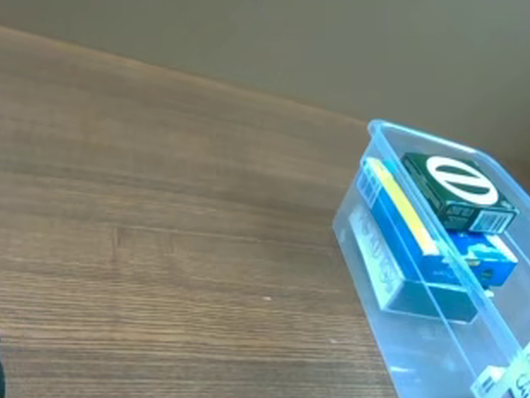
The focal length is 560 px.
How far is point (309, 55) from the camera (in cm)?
65.1
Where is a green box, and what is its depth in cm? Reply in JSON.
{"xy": [470, 206], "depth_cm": 38.2}
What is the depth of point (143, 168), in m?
0.44
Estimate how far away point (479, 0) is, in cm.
66.0
